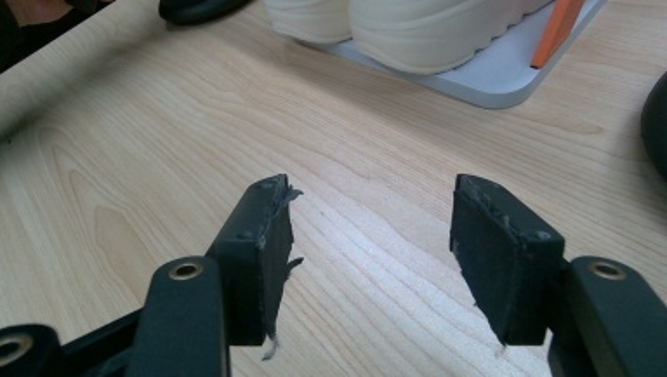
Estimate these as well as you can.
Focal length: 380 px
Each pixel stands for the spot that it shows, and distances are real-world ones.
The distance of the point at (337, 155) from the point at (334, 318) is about 101 millimeters.
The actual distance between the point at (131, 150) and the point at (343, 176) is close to 179 millimeters.
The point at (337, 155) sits 238 millimeters from the camera.
